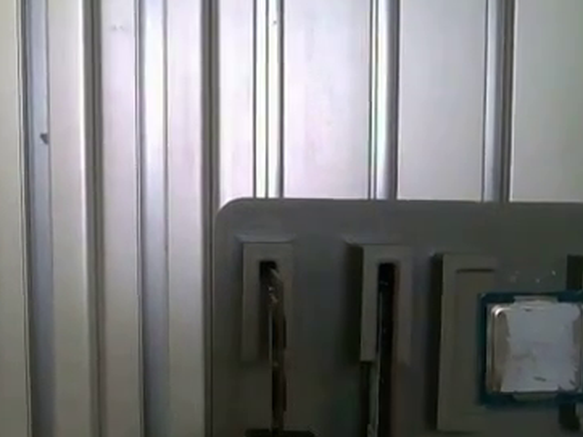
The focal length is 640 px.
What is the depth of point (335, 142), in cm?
21.6
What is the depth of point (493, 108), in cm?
21.6
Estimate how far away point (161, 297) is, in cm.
22.2
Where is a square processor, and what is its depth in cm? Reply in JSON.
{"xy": [532, 337], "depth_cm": 20.1}
